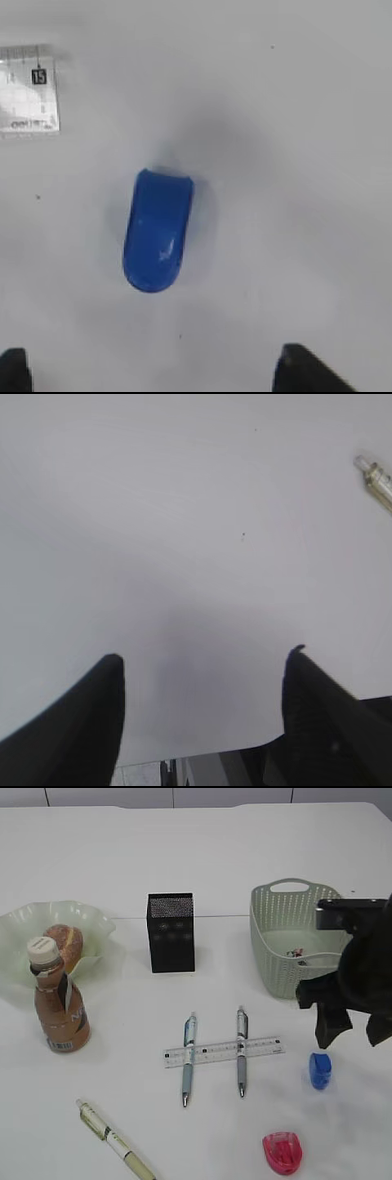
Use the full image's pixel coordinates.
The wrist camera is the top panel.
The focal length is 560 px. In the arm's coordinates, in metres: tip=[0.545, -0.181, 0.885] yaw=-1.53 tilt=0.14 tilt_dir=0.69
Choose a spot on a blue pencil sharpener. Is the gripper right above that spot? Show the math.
Blue pencil sharpener: at (158, 232)
Going straight down, the gripper lands at: (161, 268)
Offset right in the image ≈ -0.002 m
Offset up in the image ≈ 0.010 m
Image right, in the arm's axes = (cos(yaw), sin(yaw)) = (cos(-1.53), sin(-1.53)) = (0.041, -0.999)
Image up, in the arm's axes = (-sin(yaw), cos(yaw)) = (0.999, 0.041)
Move = offset right × image right + offset up × image up = -0.002 × (0.041, -0.999) + 0.010 × (0.999, 0.041) = (0.010, 0.002) m
Goal = tip + move = (0.545, -0.181) + (0.010, 0.002) = (0.555, -0.179) m
Length of the move = √(0.010² + 0.002²) = 0.010 m
Lined up (within 0.02 m)? 0.010 < 0.02, so yes
